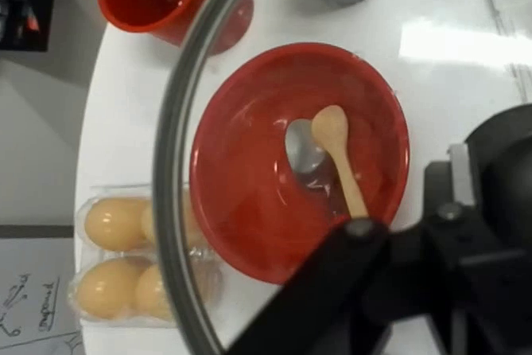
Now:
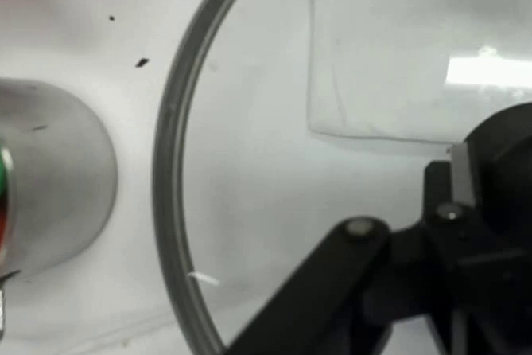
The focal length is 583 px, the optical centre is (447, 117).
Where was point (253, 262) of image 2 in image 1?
out of view
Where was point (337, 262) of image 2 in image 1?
on the gripper
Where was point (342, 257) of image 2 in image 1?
on the gripper
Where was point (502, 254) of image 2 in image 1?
on the gripper
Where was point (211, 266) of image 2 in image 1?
out of view
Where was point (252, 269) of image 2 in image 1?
out of view
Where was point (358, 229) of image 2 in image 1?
on the gripper
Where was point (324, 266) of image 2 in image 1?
on the gripper
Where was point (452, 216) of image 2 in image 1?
on the gripper
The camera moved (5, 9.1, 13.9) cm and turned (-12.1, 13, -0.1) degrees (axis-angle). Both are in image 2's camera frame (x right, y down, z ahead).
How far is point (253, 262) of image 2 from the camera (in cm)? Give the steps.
In image 1: out of view, so can't triangulate
Estimated depth ≈ 26.9 cm
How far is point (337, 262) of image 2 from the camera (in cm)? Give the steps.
In image 1: it moves with the camera, so can't triangulate
Estimated depth ≈ 10.9 cm
